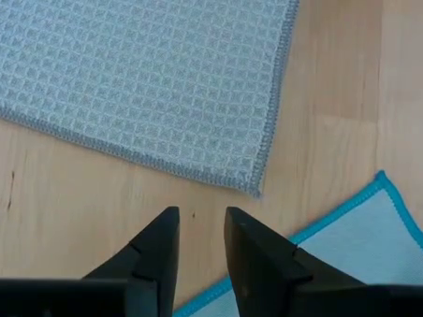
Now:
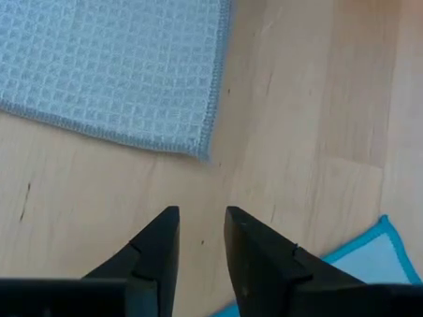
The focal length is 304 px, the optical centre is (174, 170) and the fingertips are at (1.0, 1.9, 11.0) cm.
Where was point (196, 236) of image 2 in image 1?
[187, 211]
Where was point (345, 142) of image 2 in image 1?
[335, 99]
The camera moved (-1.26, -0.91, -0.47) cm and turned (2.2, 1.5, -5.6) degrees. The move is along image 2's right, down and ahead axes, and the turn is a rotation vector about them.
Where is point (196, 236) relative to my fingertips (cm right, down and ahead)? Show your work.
Match in image 1: (187, 211)
Lens distortion: small
Without the rotation = (187, 211) rotated by (-2.2, -1.5, 5.6) degrees = (174, 224)
Shift in x = 174 - 196 = -22 px
Pixels from centre = 174 - 174 = 0 px
Depth = (focal length * move right - pixels from centre * move ahead) / shift = (304 * (-1.26) - 0 * (-0.47)) / (-22) = (-383.04 - 0) / (-22) = -383.04 / (-22) = 17.4 cm
Right of the camera = (x - centre x) * depth / focal length = (196 - 174) * 17.4 / 304 = 1.3 cm
Down from the camera = (y - centre y) * depth / focal length = (236 - 170) * 17.4 / 304 = 3.8 cm
Offset = (right, down, depth) - fingertips = (1.3, 3.8, 17.4) - (1.0, 1.9, 11.0) = (0.3, 1.9, 6.4) cm
Is that point where the fingertips would close? no
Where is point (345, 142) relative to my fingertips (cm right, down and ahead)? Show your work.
Match in image 1: (335, 99)
Lens distortion: small
Without the rotation = (335, 99) rotated by (-2.2, -1.5, 5.6) degrees = (329, 127)
Shift in x = 329 - 345 = -16 px
Pixels from centre = 329 - 174 = 155 px
Depth = (focal length * move right - pixels from centre * move ahead) / shift = (304 * (-1.26) - 155 * (-0.47)) / (-16) = (-383.04 - (-72.85)) / (-16) = -310.19 / (-16) = 19.4 cm
Right of the camera = (x - centre x) * depth / focal length = (345 - 174) * 19.4 / 304 = 10.9 cm
Down from the camera = (y - centre y) * depth / focal length = (142 - 170) * 19.4 / 304 = -1.8 cm
Offset = (right, down, depth) - fingertips = (10.9, -1.8, 19.4) - (1.0, 1.9, 11.0) = (9.9, -3.7, 8.4) cm
Is that point where the fingertips would close? no
